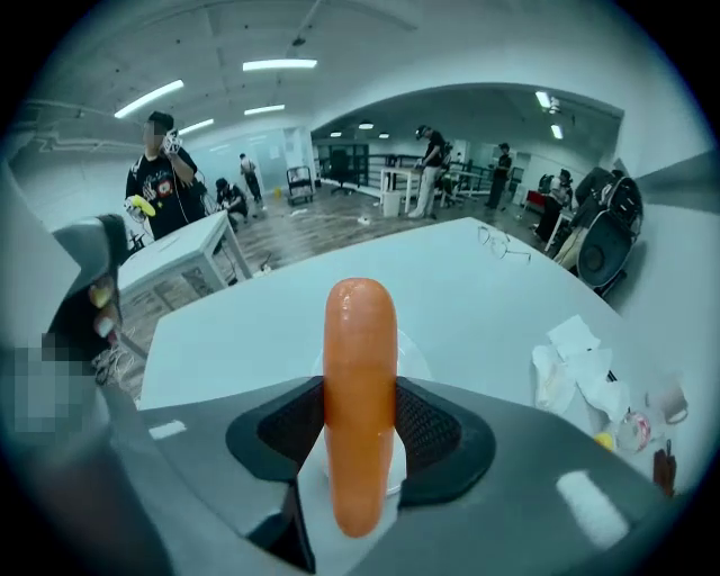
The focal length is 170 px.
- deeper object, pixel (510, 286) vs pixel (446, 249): pixel (446, 249)
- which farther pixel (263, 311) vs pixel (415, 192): pixel (415, 192)
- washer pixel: Washer not visible
